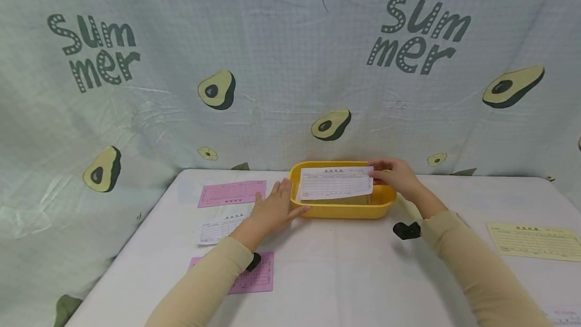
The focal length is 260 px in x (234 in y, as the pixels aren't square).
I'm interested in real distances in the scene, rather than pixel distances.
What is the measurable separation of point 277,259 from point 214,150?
0.367m

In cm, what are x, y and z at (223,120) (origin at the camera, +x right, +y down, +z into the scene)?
(-15.9, -11.5, 62.9)

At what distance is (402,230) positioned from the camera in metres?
0.451

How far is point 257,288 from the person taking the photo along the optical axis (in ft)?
1.543

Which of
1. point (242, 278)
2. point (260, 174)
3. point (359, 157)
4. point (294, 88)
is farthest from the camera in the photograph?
point (260, 174)

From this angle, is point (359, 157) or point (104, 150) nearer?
point (104, 150)

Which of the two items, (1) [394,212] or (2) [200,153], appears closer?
(1) [394,212]

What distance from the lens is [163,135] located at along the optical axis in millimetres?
658

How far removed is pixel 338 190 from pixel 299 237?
14.2cm

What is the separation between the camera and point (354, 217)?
1.885 feet

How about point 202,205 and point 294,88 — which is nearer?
point 294,88

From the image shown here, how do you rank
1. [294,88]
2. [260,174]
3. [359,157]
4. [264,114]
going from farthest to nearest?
[260,174] → [359,157] → [264,114] → [294,88]

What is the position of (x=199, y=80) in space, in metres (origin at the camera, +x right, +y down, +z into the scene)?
(-0.191, -0.195, 0.560)

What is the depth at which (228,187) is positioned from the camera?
68.4cm

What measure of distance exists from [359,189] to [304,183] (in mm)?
126

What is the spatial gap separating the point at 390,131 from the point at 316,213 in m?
0.277

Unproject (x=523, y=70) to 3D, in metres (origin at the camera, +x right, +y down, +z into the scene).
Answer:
(0.450, -0.198, 0.477)

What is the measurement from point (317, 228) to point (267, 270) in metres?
0.145

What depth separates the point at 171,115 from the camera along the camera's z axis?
63.7cm

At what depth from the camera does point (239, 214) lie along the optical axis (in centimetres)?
61.6

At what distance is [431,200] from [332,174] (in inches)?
8.33

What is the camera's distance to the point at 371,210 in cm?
56.9

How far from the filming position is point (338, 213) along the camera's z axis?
22.39 inches
